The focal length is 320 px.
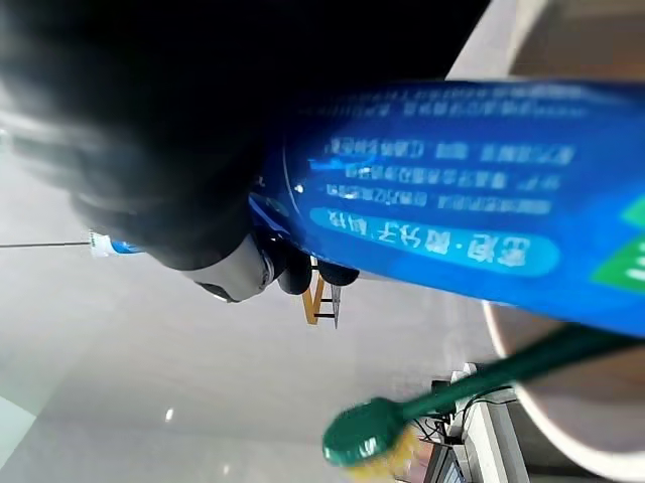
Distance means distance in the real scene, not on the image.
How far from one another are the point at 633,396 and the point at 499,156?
95 mm

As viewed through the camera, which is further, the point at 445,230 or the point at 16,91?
the point at 445,230

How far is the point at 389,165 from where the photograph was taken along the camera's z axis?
7.3 centimetres

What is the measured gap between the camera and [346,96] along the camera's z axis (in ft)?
0.244

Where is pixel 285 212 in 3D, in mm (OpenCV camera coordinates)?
(-6, -12, 86)

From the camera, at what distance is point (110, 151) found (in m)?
0.055

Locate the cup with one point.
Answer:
[543, 403]

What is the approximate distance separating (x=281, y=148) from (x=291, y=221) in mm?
19

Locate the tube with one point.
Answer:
[443,200]

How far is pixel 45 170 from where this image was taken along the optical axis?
5.8 cm

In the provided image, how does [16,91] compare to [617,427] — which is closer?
[16,91]

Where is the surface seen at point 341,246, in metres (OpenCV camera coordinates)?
(0.009, -0.002, 0.084)

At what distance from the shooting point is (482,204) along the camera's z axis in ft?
0.207

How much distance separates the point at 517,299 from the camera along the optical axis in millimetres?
65

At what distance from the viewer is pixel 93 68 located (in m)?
0.046

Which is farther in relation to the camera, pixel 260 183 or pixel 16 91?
pixel 260 183

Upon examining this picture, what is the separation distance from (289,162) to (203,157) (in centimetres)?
2.5

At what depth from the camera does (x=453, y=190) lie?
66 millimetres

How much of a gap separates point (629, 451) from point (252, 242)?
0.110 m

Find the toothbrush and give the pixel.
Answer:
[373,443]
